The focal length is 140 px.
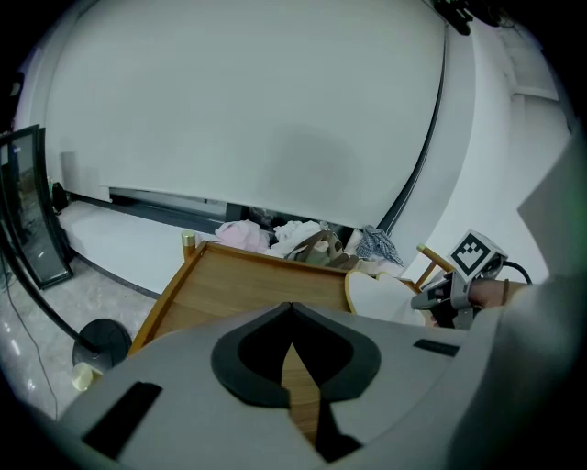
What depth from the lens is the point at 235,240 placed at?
0.589m

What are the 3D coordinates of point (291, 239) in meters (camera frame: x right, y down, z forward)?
(0.006, 0.011, 0.600)

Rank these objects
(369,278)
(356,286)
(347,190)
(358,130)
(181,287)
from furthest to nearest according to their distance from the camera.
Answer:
1. (347,190)
2. (358,130)
3. (369,278)
4. (356,286)
5. (181,287)

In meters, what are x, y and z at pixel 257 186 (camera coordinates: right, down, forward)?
(-0.142, -0.218, 0.576)

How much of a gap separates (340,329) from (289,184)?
1.971 feet

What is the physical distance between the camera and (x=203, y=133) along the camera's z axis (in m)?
0.415

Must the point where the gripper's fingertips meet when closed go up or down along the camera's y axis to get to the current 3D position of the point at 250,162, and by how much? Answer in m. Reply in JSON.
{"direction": "up", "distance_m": 0.359}

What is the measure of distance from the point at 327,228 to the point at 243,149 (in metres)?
0.517

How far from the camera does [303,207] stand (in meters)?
0.668

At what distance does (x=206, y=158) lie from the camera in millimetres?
470

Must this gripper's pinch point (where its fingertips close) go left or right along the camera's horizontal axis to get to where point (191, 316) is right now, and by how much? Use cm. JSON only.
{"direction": "left", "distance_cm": 13.4}

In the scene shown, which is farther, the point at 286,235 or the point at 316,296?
the point at 286,235

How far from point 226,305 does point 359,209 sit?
773mm

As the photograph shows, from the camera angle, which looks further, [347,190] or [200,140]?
[347,190]

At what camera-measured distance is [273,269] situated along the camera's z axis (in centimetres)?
27.1

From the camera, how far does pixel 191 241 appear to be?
209 mm

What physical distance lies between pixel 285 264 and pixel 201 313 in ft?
0.580

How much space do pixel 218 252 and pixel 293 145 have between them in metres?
0.497

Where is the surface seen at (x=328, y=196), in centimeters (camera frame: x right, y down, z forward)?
(19.3, -19.8, 65.6)

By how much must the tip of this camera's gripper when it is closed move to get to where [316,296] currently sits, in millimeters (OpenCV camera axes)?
(42, 59, 132)

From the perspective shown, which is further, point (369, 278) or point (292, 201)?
point (292, 201)

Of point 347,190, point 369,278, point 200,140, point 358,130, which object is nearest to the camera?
point 369,278

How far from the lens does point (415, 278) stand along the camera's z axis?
0.672 metres

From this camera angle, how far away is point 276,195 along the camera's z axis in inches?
24.19

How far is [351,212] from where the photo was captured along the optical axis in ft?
2.394

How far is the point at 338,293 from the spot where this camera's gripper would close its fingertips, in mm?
193

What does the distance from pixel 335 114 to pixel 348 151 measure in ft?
0.550
